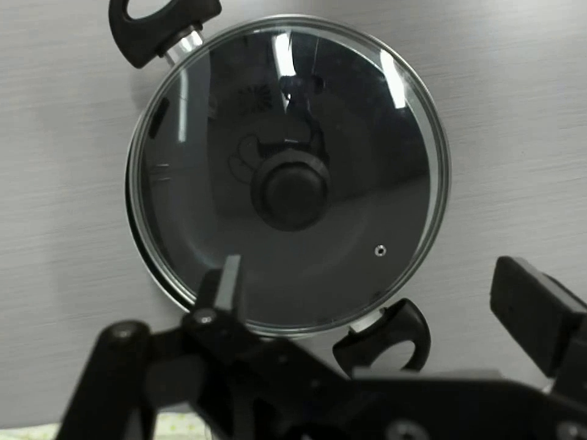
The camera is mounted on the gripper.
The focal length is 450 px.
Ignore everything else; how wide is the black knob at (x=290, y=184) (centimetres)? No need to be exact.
5 centimetres
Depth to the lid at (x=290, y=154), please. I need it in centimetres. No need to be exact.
31 centimetres
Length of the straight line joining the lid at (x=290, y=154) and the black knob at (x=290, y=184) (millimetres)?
23 millimetres
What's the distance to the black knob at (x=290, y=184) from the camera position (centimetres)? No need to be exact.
30 centimetres
